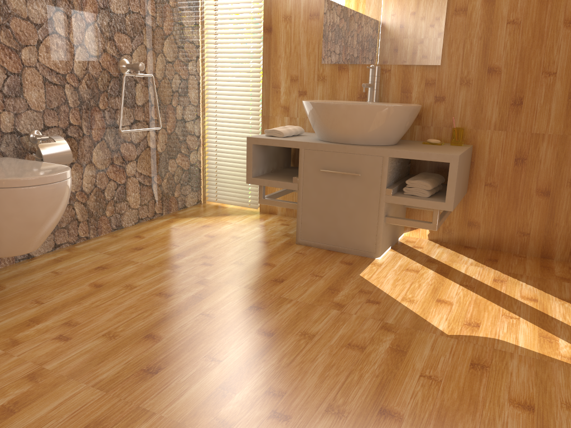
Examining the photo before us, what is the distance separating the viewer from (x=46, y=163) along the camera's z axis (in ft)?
6.75

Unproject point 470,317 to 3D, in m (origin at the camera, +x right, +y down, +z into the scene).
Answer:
(0.72, 0.41, 1.93)

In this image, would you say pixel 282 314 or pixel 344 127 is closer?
pixel 282 314

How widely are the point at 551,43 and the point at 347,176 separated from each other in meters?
1.18

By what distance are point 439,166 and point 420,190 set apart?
1.45ft

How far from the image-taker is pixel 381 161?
2.44m

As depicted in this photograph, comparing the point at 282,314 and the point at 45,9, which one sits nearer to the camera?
the point at 282,314

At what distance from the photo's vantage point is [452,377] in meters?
1.53

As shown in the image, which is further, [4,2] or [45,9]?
[45,9]

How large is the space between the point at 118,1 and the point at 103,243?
129 centimetres

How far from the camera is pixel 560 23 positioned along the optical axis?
240cm

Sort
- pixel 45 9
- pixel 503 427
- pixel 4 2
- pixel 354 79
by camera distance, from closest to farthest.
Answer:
pixel 503 427 → pixel 4 2 → pixel 45 9 → pixel 354 79

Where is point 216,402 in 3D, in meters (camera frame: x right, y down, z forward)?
(-0.19, 0.52, 1.37)

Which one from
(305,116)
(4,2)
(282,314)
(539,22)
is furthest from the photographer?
(305,116)

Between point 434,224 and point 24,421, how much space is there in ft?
6.12

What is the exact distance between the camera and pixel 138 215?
299 centimetres

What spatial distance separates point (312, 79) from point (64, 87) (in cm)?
141

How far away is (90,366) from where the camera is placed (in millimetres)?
1522

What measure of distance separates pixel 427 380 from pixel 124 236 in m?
1.91

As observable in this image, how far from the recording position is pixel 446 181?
9.17 feet

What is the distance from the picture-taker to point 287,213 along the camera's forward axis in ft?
10.9

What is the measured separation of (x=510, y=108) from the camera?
257 cm

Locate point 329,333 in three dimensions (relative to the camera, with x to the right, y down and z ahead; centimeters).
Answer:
(16, 43, 177)
